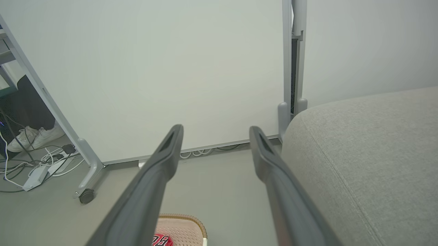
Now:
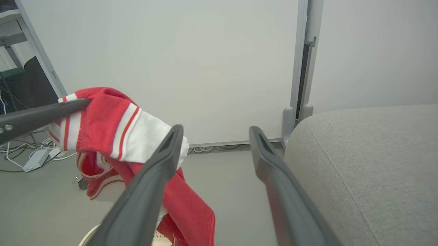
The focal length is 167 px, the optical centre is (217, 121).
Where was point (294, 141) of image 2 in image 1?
[289, 137]
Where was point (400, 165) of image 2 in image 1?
[395, 153]
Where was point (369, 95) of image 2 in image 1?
[361, 83]
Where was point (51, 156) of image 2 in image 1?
[50, 173]
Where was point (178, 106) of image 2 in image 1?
[172, 111]
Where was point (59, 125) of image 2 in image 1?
moved
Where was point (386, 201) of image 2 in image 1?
[383, 192]
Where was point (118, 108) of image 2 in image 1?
moved
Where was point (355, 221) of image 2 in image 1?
[353, 215]
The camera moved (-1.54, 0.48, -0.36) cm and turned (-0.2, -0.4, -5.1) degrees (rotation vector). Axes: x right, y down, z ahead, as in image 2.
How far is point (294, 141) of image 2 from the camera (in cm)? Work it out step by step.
Match in image 1: (289, 137)
Lens distortion: small
With the camera's turn undone = (289, 137) rotated by (0.2, 0.4, 5.1) degrees = (289, 143)
Parallax in x = 289 - 294 = -5 px, too small to triangulate
Estimated depth: about 44.3 cm
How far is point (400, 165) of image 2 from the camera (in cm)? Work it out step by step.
Match in image 1: (395, 153)
Lens distortion: too large to triangulate
Estimated depth: about 24.0 cm
